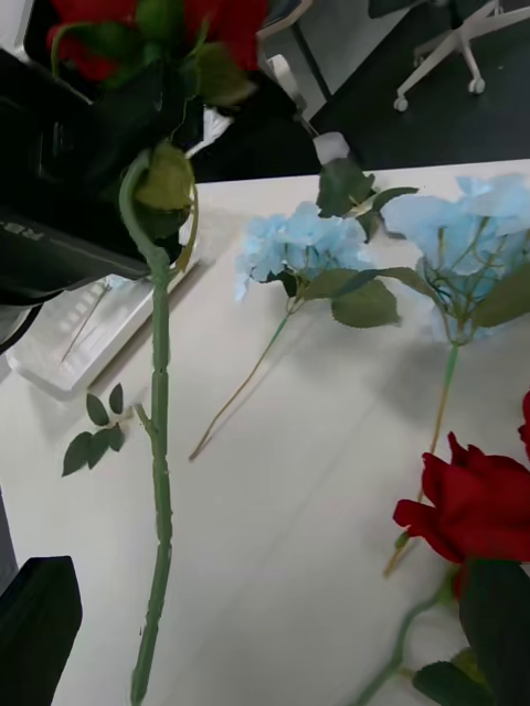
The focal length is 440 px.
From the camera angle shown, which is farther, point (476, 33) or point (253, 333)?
point (476, 33)

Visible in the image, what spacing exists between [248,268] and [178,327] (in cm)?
23.7

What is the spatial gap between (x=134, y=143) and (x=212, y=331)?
461 millimetres

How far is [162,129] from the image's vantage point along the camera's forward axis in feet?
0.517

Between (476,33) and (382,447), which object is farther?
(476,33)

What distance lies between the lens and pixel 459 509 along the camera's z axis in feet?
0.792

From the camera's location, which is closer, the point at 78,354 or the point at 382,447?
the point at 382,447

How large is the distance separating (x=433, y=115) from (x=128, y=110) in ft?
7.501

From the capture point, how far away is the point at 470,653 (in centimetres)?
25.0

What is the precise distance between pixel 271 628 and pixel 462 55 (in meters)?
2.494

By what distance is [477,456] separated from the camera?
25.5 centimetres

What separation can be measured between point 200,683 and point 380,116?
259.3 centimetres

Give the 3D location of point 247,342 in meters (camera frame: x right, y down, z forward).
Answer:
(-0.015, -0.015, 0.556)

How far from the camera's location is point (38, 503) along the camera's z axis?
0.620m

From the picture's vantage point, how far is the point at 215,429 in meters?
0.494

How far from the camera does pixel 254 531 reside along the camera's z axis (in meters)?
0.385

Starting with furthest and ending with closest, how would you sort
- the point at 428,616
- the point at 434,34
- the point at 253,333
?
the point at 434,34
the point at 253,333
the point at 428,616

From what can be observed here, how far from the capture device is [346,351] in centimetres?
45.0

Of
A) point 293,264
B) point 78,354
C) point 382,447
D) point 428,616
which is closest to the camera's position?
point 428,616

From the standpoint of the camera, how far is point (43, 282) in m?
0.209

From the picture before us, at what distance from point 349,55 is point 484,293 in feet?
10.511

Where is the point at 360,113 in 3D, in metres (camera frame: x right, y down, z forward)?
(0.581, -1.390, 2.474)

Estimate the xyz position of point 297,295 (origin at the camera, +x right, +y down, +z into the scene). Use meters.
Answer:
(0.044, -0.068, 0.496)
